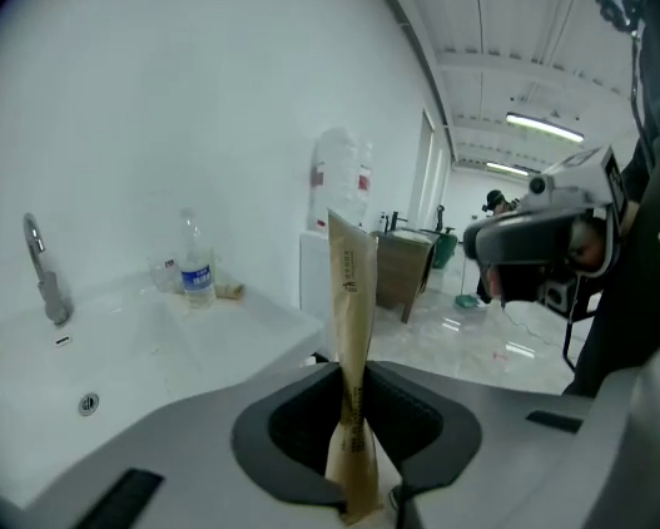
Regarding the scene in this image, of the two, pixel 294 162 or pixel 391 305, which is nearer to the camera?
pixel 294 162

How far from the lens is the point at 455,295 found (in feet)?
7.201

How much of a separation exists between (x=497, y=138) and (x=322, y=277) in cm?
485.3

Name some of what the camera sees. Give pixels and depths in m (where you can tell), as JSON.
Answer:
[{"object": "packet", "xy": [353, 326], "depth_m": 0.099}, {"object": "white sink", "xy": [137, 364]}]

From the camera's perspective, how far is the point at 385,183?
5.048 ft

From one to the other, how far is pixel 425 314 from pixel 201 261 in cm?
197.2

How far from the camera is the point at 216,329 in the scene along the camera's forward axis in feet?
1.184

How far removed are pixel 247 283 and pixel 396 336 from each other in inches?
53.21

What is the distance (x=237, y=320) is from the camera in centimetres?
39.4

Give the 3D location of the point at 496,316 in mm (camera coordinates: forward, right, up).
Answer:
(1743, 2016, -629)

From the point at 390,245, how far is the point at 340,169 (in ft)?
2.928

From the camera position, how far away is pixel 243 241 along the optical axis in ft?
2.357

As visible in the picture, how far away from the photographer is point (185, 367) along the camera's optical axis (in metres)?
0.269

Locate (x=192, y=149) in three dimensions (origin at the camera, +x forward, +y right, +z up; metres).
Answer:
(0.473, -0.430, 0.352)

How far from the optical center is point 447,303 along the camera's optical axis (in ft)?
6.521

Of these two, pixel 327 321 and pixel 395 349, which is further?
pixel 395 349

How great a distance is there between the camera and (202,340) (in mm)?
328

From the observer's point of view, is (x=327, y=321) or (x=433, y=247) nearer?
(x=327, y=321)
